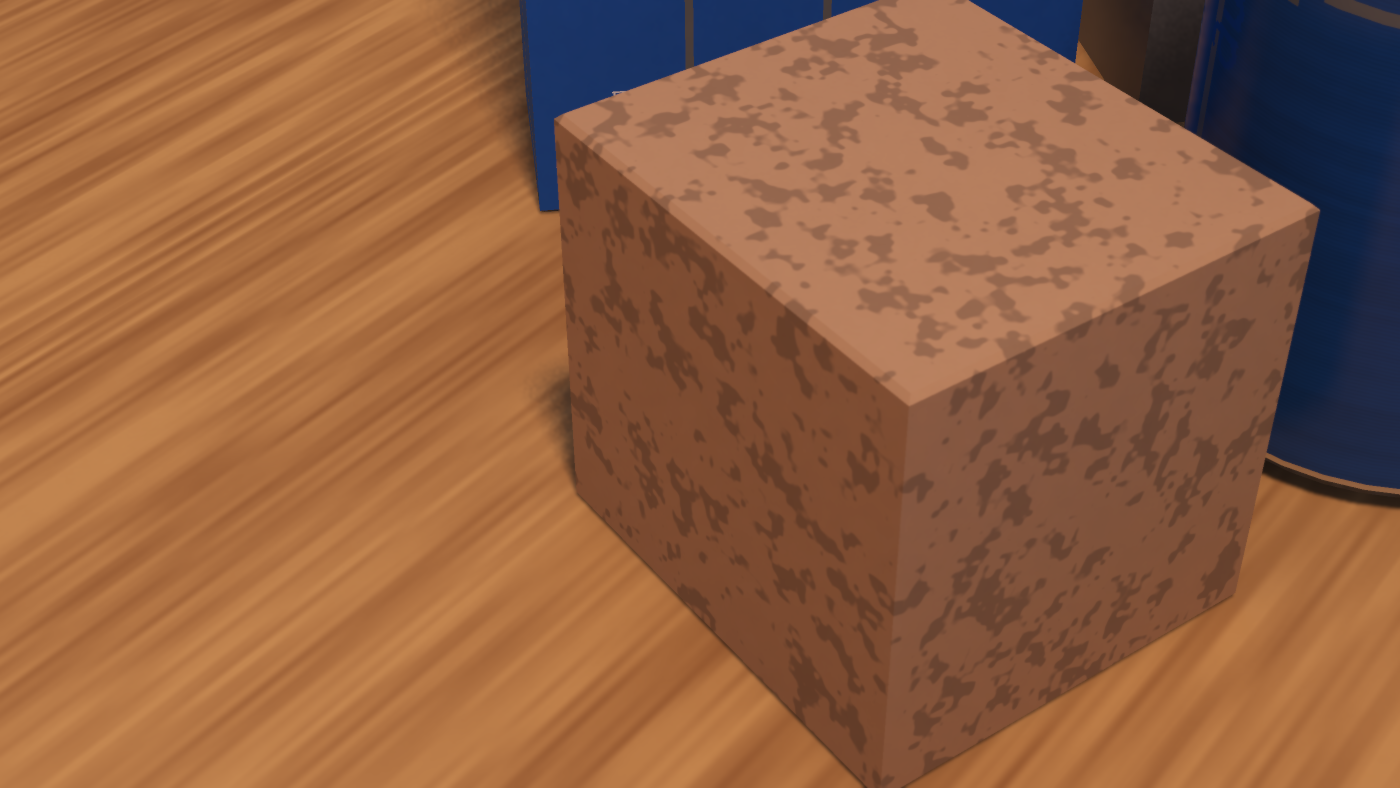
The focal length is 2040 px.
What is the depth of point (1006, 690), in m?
0.25
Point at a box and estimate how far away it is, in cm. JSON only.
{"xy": [921, 365], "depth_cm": 20.9}
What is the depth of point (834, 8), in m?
0.33
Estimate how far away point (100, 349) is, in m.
0.32
